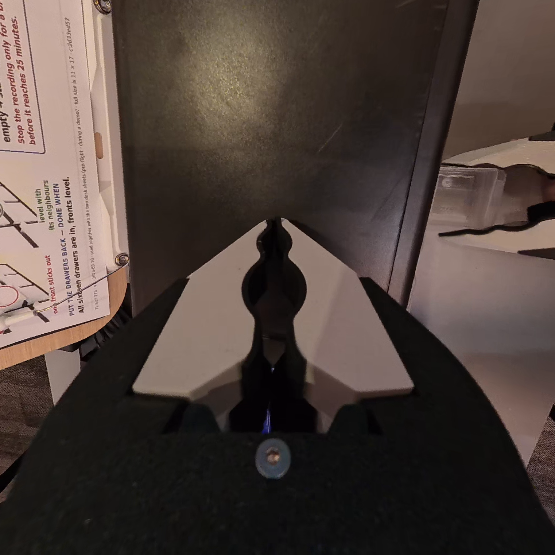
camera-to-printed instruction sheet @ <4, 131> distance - 0.19 metres.
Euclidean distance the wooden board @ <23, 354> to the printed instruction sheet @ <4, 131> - 0.17 metres.
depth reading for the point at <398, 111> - 0.13 metres.
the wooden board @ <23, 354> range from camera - 0.24 metres.
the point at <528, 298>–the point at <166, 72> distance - 0.45 metres.
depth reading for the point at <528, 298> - 0.37 metres.
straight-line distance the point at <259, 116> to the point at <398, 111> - 0.06 metres.
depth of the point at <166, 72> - 0.13 metres.
